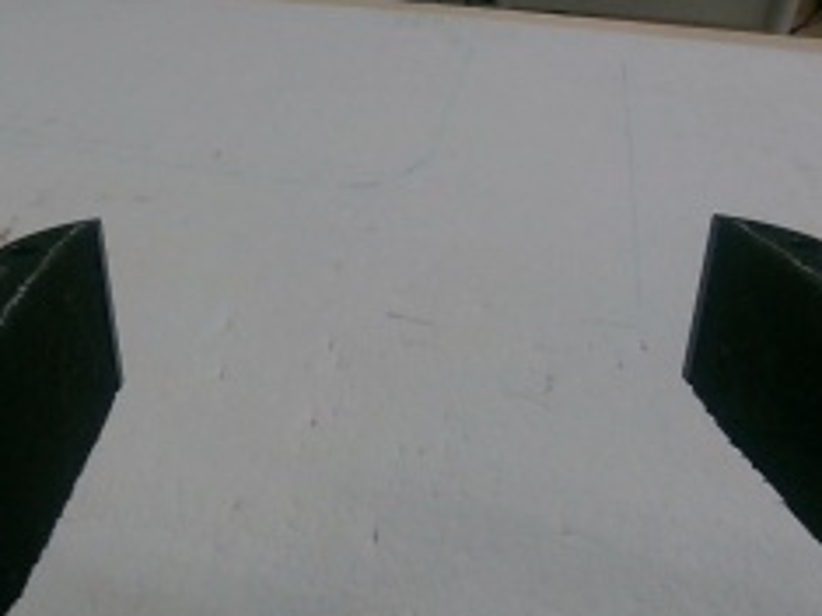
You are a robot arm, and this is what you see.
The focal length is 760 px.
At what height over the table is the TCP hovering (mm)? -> 54
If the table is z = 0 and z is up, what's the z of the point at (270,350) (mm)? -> 0
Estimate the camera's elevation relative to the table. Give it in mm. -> 128
